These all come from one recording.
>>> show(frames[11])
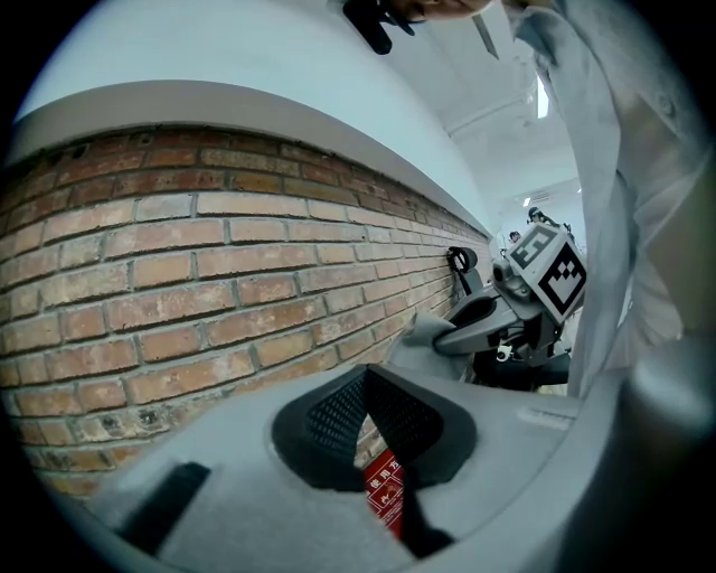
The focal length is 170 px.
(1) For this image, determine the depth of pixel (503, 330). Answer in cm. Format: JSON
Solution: {"value_cm": 14.6}
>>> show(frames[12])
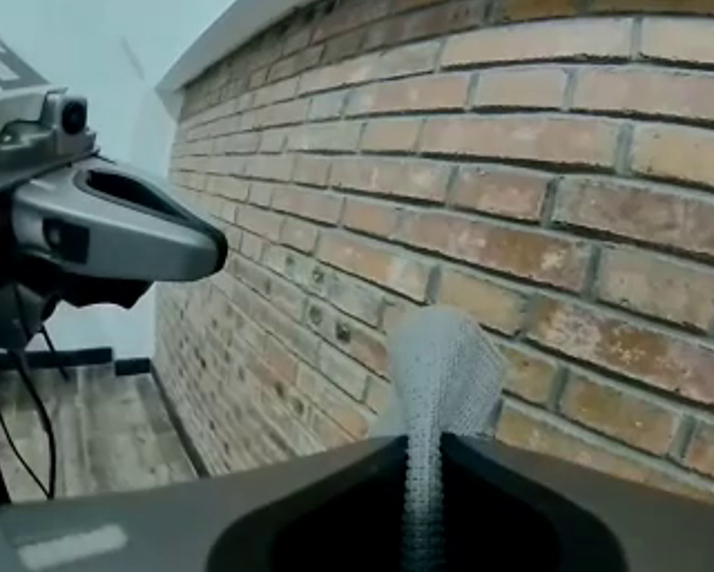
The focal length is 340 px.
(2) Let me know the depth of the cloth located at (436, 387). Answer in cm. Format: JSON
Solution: {"value_cm": 10.0}
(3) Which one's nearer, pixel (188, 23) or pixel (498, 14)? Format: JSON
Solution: {"value": "pixel (498, 14)"}
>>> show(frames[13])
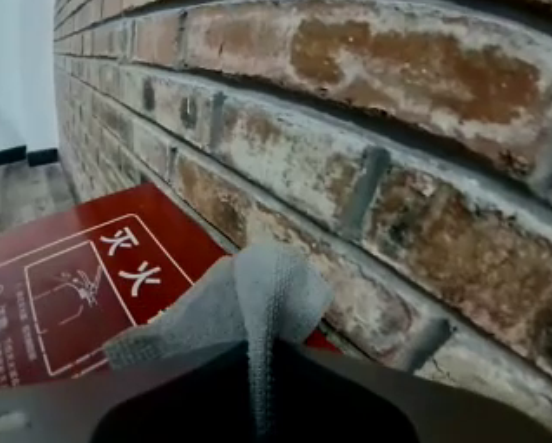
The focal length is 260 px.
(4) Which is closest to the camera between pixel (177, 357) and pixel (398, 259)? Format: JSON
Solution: {"value": "pixel (177, 357)"}
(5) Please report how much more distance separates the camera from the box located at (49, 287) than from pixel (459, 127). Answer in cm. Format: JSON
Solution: {"value_cm": 3.6}
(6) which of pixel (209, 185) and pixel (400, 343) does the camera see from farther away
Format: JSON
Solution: {"value": "pixel (209, 185)"}
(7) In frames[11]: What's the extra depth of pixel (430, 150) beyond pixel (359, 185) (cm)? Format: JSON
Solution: {"value_cm": 23.3}
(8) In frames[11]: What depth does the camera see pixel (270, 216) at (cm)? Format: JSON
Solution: {"value_cm": 31.6}
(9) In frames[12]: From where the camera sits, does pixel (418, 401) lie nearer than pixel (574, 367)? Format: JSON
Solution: {"value": true}
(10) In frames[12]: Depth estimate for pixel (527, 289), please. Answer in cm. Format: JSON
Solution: {"value_cm": 30.2}
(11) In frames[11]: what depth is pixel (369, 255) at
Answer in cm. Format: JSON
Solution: {"value_cm": 49.7}
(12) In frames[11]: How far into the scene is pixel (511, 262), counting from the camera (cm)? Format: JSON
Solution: {"value_cm": 15.8}
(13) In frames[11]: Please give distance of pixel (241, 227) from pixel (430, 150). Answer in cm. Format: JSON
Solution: {"value_cm": 100.6}
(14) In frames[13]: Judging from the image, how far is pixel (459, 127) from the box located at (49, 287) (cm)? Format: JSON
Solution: {"value_cm": 21.3}
